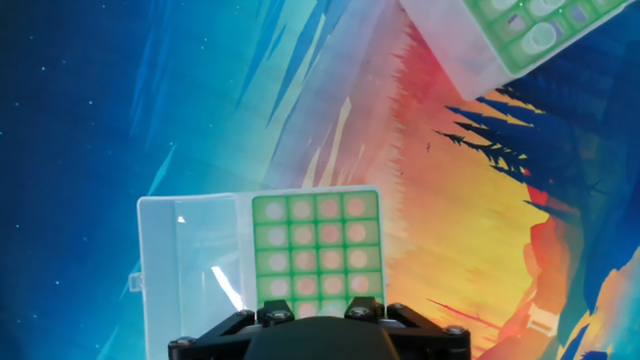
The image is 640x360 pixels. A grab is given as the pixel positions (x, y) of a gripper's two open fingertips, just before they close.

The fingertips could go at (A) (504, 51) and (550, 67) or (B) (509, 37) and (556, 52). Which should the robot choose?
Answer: B

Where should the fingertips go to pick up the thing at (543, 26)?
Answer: [[505, 45], [564, 36]]

